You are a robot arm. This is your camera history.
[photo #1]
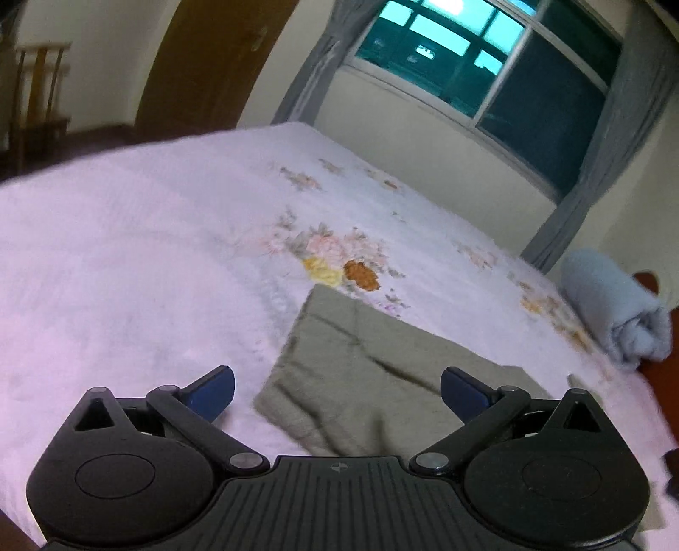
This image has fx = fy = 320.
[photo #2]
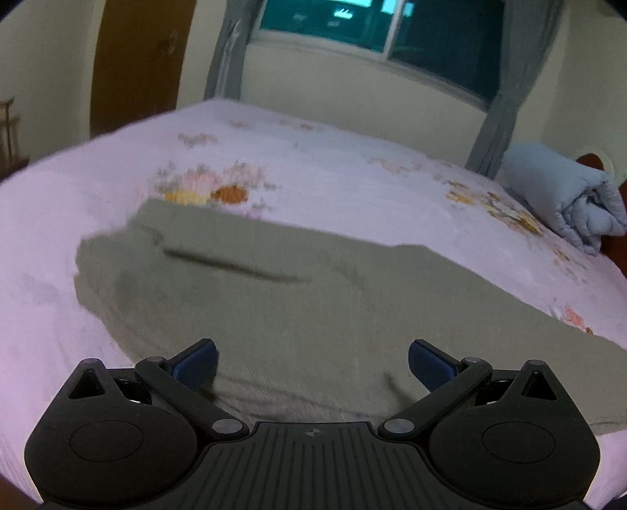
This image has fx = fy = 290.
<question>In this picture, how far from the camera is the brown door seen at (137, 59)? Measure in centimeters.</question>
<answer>125 cm.</answer>
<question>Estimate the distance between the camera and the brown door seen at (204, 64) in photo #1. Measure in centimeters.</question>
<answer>138 cm.</answer>
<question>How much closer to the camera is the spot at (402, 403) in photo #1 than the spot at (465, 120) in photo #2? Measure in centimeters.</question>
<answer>124 cm.</answer>
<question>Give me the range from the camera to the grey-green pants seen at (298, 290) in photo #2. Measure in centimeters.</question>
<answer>24 cm.</answer>
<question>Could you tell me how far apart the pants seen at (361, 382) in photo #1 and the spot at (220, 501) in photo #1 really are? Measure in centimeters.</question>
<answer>20 cm.</answer>
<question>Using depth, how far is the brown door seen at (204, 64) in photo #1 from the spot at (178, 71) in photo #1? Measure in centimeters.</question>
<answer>19 cm.</answer>
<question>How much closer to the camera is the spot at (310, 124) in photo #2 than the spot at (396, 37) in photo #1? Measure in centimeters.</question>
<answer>29 cm.</answer>
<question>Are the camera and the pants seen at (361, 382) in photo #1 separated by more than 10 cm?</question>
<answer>Yes.</answer>
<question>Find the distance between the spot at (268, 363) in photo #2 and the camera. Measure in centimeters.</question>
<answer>18 cm.</answer>
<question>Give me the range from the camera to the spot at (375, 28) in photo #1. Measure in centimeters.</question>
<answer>131 cm.</answer>
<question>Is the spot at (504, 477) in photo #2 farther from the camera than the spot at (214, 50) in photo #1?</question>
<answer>No.</answer>
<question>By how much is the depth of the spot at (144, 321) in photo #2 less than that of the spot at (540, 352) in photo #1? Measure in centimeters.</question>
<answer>36 cm.</answer>
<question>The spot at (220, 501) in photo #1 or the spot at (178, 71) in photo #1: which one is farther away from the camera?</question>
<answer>The spot at (178, 71) in photo #1.</answer>
